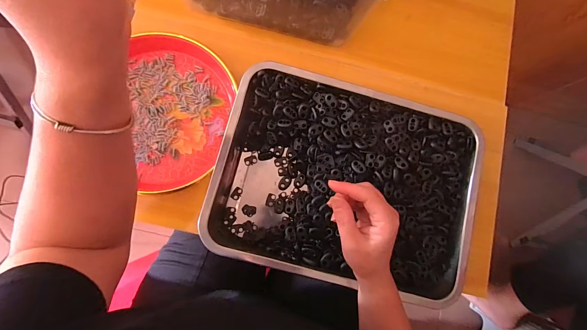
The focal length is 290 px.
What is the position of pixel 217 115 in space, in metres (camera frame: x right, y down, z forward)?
(-0.110, -0.071, 0.420)

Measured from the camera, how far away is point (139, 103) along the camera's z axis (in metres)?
0.410

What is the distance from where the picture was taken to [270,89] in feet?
1.309

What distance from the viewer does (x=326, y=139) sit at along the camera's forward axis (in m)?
0.386

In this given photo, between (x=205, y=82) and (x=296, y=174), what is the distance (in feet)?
0.624

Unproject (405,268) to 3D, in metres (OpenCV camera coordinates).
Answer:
(0.157, 0.146, 0.407)

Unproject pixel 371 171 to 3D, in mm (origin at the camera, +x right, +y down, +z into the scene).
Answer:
(103, 8, 380)

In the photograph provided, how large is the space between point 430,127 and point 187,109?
349 millimetres

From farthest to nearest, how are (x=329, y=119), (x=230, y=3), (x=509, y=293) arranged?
1. (x=509, y=293)
2. (x=230, y=3)
3. (x=329, y=119)

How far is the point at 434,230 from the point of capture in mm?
409

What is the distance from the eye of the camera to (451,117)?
0.421 metres

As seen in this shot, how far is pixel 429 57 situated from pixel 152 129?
0.458 m

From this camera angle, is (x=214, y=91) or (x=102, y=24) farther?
(x=214, y=91)

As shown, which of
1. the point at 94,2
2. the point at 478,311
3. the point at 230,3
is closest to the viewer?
the point at 94,2

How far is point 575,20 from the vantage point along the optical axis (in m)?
0.687

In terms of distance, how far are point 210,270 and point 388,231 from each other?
0.918 feet

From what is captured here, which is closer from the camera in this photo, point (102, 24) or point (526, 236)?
point (102, 24)

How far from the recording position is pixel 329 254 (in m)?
0.386

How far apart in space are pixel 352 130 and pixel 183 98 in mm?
244

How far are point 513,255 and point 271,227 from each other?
934mm

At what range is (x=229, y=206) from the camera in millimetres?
411

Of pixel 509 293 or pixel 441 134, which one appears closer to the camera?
pixel 441 134

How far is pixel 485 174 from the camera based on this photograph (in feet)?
1.571
